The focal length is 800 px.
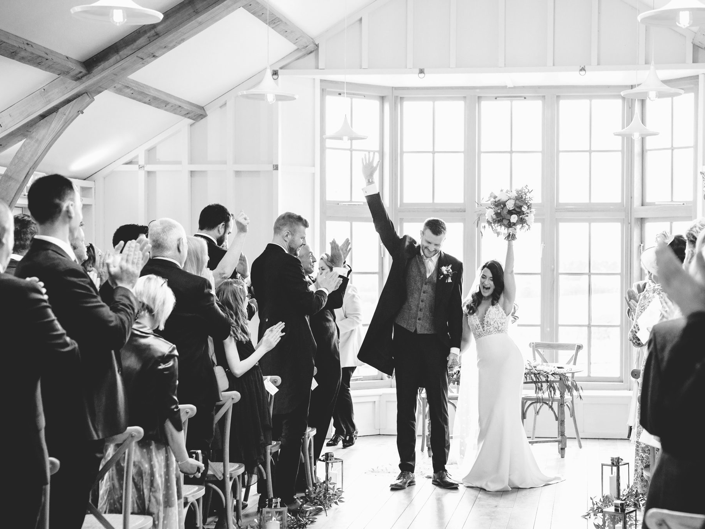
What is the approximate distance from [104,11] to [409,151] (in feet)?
15.7

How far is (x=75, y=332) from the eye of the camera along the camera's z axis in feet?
8.36

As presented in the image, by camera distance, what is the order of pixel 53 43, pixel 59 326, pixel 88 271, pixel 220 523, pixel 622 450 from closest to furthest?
pixel 59 326, pixel 220 523, pixel 88 271, pixel 53 43, pixel 622 450

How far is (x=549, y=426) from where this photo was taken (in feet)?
25.7

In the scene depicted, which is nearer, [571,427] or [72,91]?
[72,91]

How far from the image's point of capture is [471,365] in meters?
6.11

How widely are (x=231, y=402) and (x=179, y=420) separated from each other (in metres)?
0.67

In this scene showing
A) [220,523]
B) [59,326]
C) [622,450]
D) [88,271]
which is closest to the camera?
[59,326]

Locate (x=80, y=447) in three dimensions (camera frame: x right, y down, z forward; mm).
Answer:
(-897, 604, 2634)

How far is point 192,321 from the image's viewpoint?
3563 millimetres

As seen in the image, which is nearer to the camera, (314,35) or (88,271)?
(88,271)

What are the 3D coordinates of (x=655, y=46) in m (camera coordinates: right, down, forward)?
(2.93, -2.11, 7.70)

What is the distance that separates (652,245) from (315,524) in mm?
4815

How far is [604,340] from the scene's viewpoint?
830cm

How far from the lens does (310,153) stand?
8064mm

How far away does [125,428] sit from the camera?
9.16ft

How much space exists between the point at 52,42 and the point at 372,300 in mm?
4038

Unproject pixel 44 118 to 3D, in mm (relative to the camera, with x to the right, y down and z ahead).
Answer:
(-2459, -1166, 6355)

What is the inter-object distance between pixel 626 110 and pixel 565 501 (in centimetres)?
456

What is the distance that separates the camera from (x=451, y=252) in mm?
8395

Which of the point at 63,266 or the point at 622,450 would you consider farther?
the point at 622,450

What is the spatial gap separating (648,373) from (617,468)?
229 cm

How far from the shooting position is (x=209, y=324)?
356 cm
